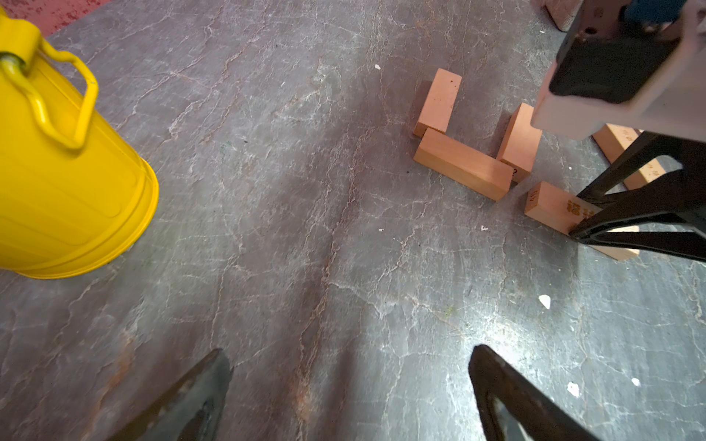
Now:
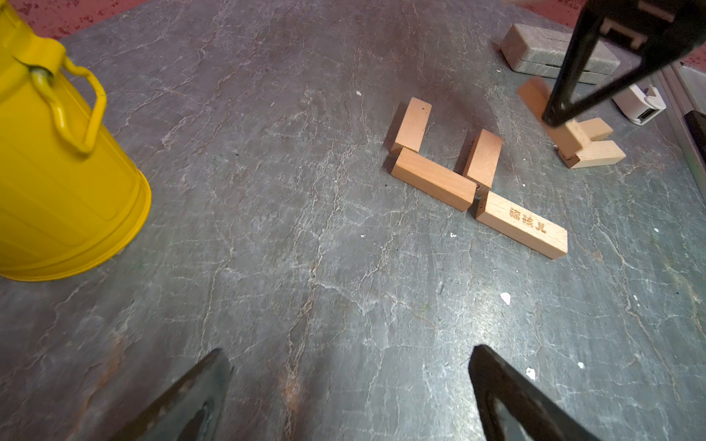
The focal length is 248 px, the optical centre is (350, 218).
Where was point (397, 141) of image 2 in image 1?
[421, 121]
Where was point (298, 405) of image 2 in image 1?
[309, 414]
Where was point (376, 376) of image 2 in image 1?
[394, 386]
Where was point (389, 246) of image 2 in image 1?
[411, 241]
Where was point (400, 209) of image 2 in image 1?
[424, 199]
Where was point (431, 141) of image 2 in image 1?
[460, 119]
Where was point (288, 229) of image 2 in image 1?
[299, 222]
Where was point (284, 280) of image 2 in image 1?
[295, 279]
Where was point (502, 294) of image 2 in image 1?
[541, 297]
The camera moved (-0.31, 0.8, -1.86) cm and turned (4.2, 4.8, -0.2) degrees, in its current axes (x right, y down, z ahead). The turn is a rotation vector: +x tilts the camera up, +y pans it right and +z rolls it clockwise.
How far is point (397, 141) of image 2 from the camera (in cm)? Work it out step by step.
Same point in image 1: (421, 121)
Lens distortion: small
With the camera's turn undone = (421, 121) rotated by (-4.2, -4.8, 0.2) degrees = (398, 143)
Disparity in y = 143 - 141 = 2 px, too small to triangulate
Estimated depth ~ 24.1 cm
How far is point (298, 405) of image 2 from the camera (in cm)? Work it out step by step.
Same point in image 1: (309, 414)
Lens distortion: small, but non-square pixels can throw off triangulation
Estimated depth ~ 14.3 cm
